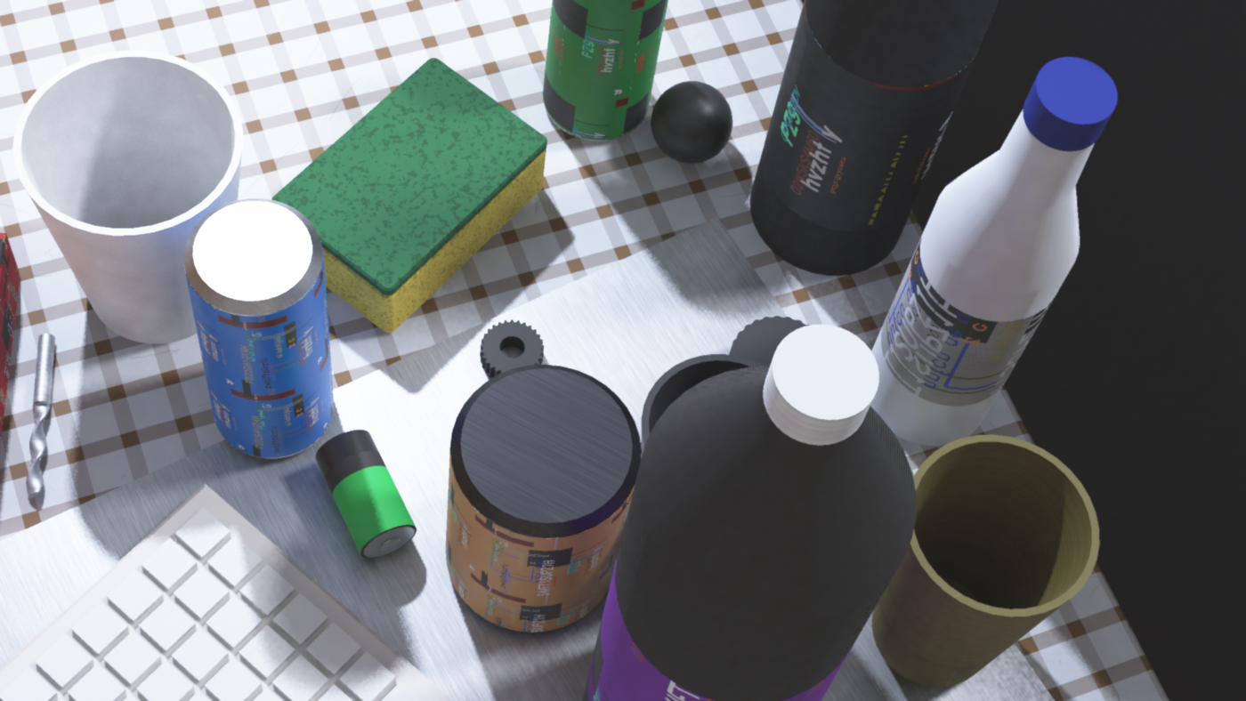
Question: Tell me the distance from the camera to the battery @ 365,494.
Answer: The battery @ 365,494 lies at roughly 810 millimeters from the camera.

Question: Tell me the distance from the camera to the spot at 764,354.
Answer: The spot at 764,354 lies at roughly 865 millimeters from the camera.

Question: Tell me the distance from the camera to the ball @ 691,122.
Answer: The ball @ 691,122 lies at roughly 908 millimeters from the camera.

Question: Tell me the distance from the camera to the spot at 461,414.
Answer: The spot at 461,414 lies at roughly 741 millimeters from the camera.

